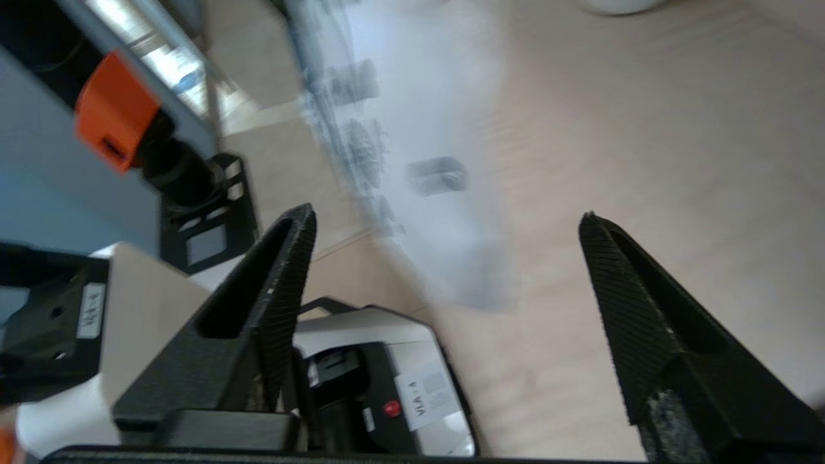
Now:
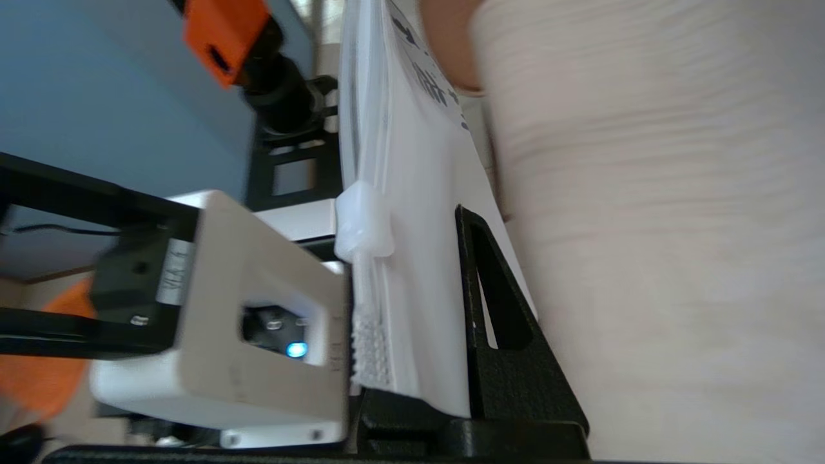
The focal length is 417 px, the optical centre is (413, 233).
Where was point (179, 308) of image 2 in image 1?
[100, 340]
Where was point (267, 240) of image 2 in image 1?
[174, 283]
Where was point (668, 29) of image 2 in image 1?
[465, 57]
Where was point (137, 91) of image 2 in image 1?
[32, 205]
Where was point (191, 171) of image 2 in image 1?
hidden
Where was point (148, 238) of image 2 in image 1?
[60, 290]
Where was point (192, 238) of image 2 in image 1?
[105, 281]
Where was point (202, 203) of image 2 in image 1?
[111, 253]
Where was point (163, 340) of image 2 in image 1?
[87, 368]
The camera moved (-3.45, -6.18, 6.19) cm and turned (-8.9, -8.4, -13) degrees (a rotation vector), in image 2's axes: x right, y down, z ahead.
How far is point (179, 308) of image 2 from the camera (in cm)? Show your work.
In image 1: (100, 340)
Lens distortion: small
Without the rotation = (100, 340) rotated by (8.9, 8.4, 13) degrees = (183, 209)
Parallax in y = 209 - 308 = -99 px
Pixels from centre = 209 - 233 = -24 px
Depth = (focal length * move down - pixels from centre * move ahead) / parallax = (417 * (-6.18) - (-24) * 6.19) / (-99) = (-2577.06 - (-148.56)) / (-99) = -2428.5 / (-99) = 24.5 cm
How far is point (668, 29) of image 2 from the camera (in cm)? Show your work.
In image 1: (465, 57)
Lens distortion: small
Without the rotation = (465, 57) rotated by (8.9, 8.4, 13) degrees = (587, -7)
Parallax in x = 587 - 668 = -81 px
Pixels from centre = 587 - 413 = 174 px
Depth = (focal length * move right - pixels from centre * move ahead) / parallax = (417 * (-3.45) - 174 * 6.19) / (-81) = (-1438.65 - 1077.06) / (-81) = -2515.71 / (-81) = 31.1 cm
